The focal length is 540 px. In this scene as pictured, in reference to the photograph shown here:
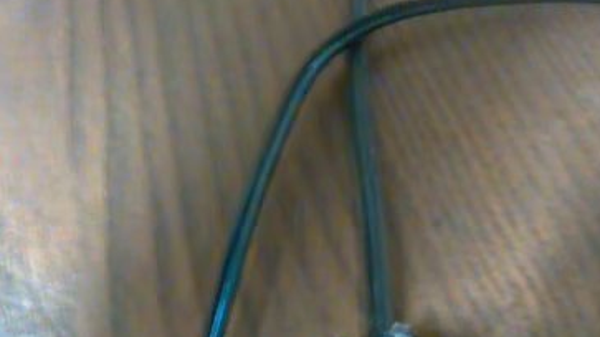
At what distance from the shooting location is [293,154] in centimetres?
12.6

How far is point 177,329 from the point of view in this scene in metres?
0.11

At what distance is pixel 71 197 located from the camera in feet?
0.42

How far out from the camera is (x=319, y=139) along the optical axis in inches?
5.02

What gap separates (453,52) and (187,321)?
0.299 feet

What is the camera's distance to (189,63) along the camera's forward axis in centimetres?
14.3

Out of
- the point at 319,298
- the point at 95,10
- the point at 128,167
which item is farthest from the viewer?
the point at 95,10

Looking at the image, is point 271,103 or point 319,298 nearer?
point 319,298

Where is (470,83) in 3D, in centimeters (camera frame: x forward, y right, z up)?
(13.1, 4.2, 2.1)

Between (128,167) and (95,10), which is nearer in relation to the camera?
(128,167)

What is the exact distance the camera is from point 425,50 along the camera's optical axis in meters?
0.14

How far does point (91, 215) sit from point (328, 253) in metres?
0.05

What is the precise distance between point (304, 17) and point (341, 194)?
0.178 feet

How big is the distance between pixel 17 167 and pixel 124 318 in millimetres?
48

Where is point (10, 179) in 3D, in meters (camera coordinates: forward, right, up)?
(0.131, -0.066, -0.003)

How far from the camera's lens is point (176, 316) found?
11.0 cm

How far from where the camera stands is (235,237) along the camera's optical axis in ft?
0.38

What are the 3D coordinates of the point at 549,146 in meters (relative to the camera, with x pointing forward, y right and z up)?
(0.120, 0.058, 0.005)

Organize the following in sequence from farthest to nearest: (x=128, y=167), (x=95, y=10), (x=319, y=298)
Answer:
(x=95, y=10) > (x=128, y=167) > (x=319, y=298)

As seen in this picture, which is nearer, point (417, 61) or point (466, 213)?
point (466, 213)

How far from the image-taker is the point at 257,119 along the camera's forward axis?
0.13 meters

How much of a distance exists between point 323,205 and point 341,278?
0.02 meters
